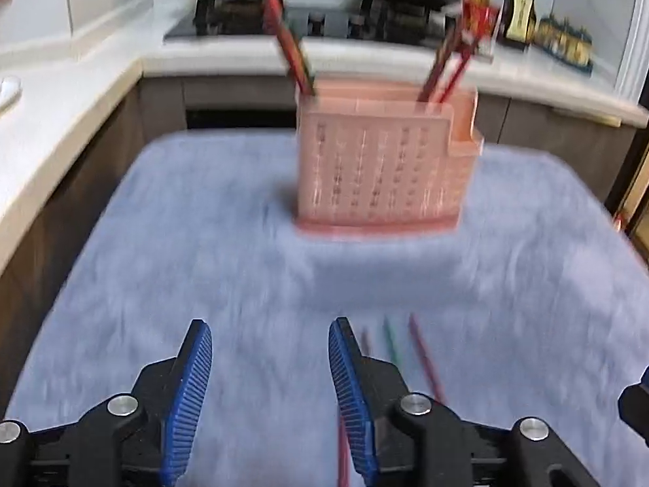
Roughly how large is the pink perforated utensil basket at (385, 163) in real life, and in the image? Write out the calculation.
Actual size ≈ 15.5 cm
Edges: (385, 234), (392, 81)
Apparent size = √((392 - 385)² + (234 - 81)²) = 153 px
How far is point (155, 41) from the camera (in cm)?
78.2
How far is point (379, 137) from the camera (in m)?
0.336
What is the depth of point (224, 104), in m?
0.787
